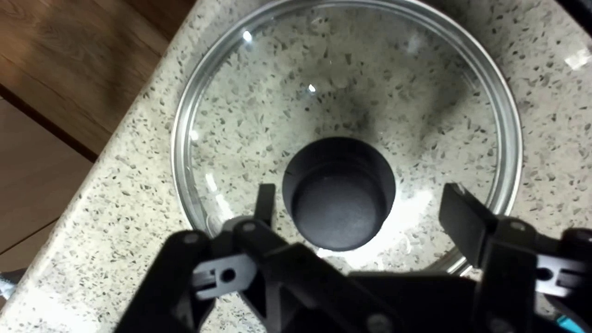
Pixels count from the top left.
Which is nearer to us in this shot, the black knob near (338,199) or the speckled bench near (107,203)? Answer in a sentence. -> The black knob sits closer.
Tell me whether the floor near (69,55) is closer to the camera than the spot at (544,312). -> No.
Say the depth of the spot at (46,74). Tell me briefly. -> 109.9 cm or so.
